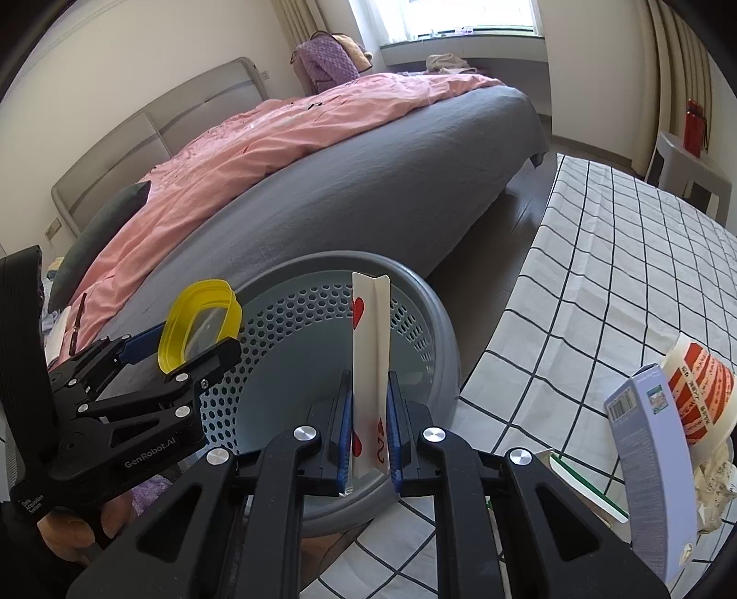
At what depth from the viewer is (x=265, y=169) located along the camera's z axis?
441 mm

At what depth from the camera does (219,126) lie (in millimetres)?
1504

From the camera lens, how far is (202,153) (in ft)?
3.37

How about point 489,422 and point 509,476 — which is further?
point 489,422

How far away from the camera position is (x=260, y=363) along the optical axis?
0.33 m

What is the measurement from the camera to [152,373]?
0.888 feet

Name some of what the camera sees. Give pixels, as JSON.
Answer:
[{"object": "folded card", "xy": [371, 368]}]

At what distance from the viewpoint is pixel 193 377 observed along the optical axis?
0.12 m

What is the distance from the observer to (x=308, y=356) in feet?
1.23

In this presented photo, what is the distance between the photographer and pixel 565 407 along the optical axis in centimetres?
14.9

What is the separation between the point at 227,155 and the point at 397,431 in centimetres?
62.5

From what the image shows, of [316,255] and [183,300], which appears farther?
[316,255]

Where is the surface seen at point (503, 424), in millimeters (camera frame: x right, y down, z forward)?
(85, 73, 154)

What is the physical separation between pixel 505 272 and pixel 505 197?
1.522ft

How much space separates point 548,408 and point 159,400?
0.22 meters

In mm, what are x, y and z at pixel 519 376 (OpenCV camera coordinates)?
(102, 46, 169)

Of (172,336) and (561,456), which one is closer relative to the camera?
(561,456)

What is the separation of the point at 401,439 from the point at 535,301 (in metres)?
0.18
